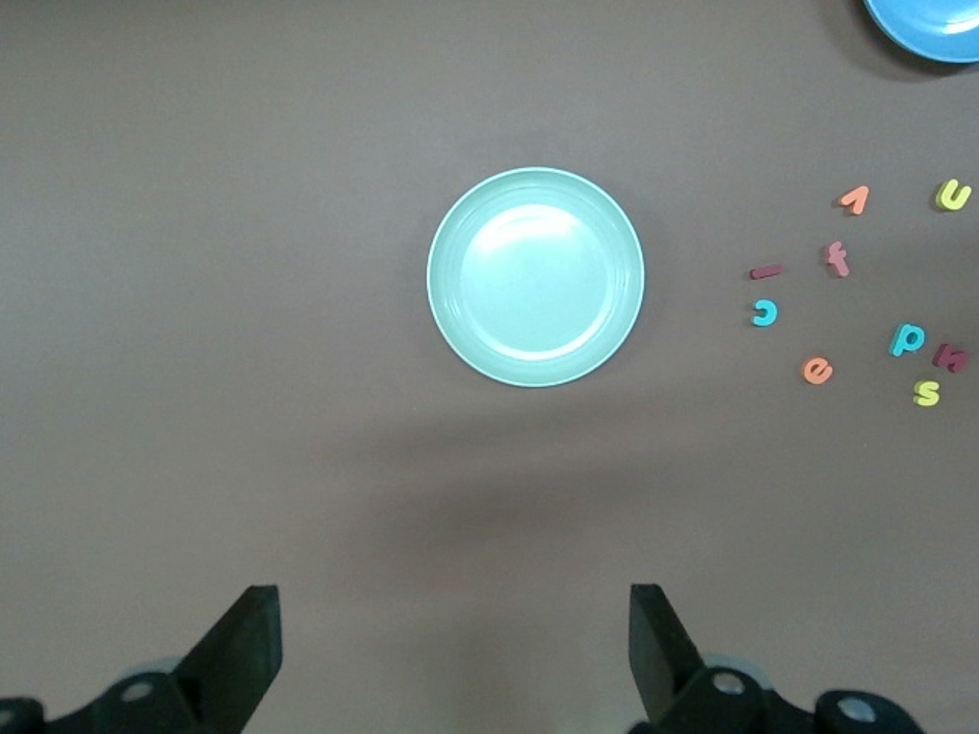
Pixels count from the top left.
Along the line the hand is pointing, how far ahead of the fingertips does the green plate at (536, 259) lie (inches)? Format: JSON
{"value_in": 15.8}
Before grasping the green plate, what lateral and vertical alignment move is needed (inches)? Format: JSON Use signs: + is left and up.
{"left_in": -1.9, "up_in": 5.3}
